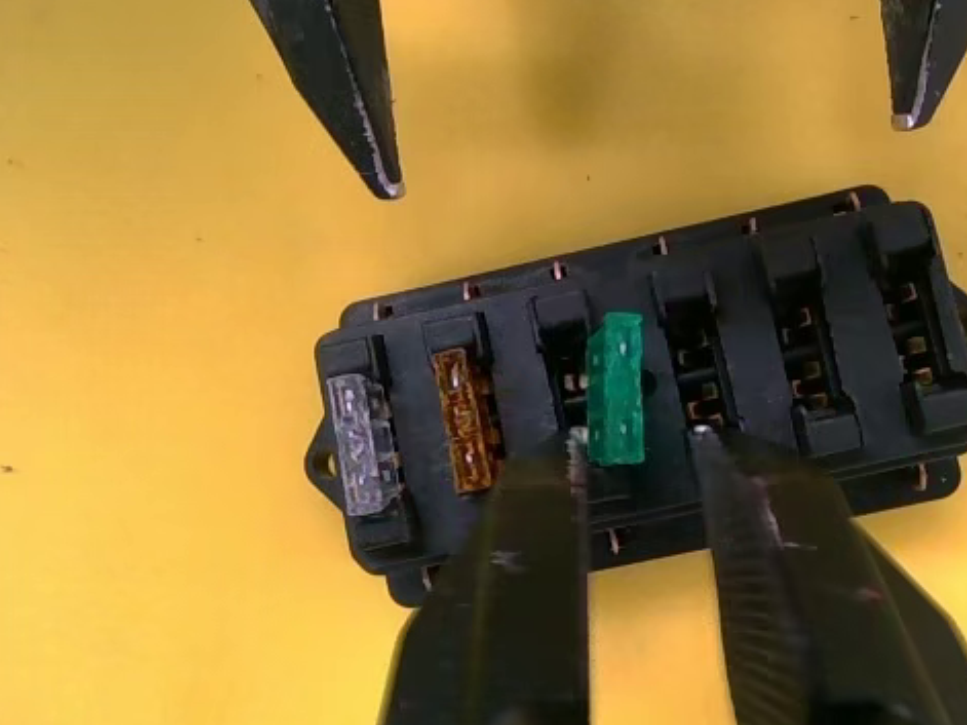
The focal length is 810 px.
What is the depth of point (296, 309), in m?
0.143
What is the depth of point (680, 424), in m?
0.116
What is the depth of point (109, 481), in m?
0.142
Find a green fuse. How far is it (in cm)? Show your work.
Position in the image: (619, 344)
Edges: (613, 313), (616, 463)
Size in the image = √((616 - 613)² + (463 - 313)²) = 150 px
Actual size ≈ 2.1 cm
Distance = focal length · actual size / size in the image = 810 · 2.1 / 150 = 11.3 cm
